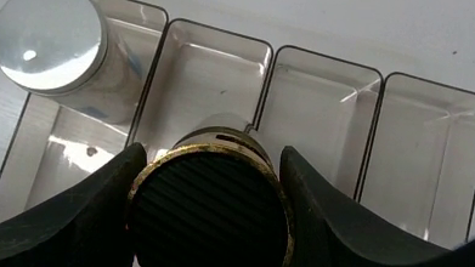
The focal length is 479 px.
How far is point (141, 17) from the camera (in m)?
0.40
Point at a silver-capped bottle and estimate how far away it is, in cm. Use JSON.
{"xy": [50, 37], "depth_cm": 24.1}
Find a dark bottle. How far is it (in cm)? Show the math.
Pixel: (211, 233)
Edges: (138, 260), (283, 191)
Span in the image = sqrt((283 - 138)^2 + (260 - 191)^2) = 161 px
Actual span: about 3.7 cm
Distance from the camera = focal length * actual span / span in the image = 479 * 3.7 / 161 = 11.0 cm
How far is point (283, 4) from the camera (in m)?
0.40
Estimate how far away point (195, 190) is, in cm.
11.0
